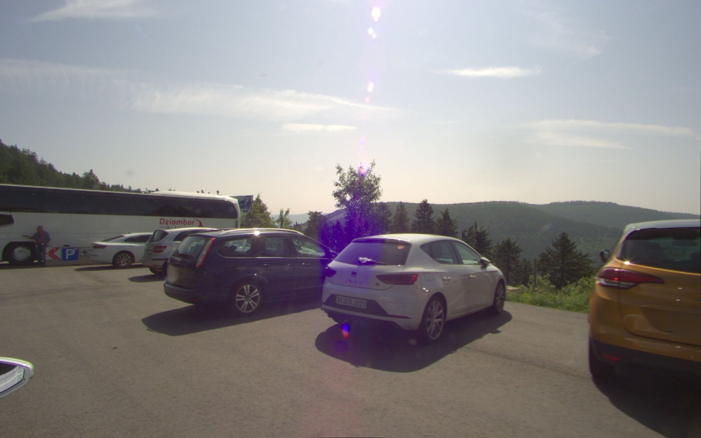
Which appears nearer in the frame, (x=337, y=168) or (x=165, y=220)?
(x=337, y=168)

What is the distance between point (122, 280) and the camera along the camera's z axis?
10.7 meters

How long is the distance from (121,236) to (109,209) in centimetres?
375

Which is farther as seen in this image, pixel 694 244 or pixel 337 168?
pixel 337 168

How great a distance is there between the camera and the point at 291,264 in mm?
7030

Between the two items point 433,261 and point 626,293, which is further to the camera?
point 433,261

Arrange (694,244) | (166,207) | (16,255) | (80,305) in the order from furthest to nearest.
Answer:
(166,207), (16,255), (80,305), (694,244)

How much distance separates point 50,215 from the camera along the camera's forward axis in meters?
16.1

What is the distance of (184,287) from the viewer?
20.1 ft

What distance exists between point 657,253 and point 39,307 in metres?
9.63

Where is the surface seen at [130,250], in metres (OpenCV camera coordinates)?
(-9.12, 0.97, 14.81)

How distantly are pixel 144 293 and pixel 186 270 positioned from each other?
3375 millimetres

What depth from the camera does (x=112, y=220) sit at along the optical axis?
1770 centimetres

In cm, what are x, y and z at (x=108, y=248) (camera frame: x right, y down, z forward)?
(-973, 86, 1439)

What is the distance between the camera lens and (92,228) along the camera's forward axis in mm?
17162

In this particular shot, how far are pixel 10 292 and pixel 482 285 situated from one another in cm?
1057

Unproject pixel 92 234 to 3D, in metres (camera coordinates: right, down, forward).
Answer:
(-12.35, 0.39, 17.17)

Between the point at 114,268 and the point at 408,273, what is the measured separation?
46.0 feet

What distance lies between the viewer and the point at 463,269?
564 centimetres

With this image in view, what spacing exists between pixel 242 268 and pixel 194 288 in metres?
0.82

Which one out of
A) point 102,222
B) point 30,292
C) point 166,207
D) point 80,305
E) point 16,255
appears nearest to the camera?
point 80,305

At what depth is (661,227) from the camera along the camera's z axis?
332 centimetres

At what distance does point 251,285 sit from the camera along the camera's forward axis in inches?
251
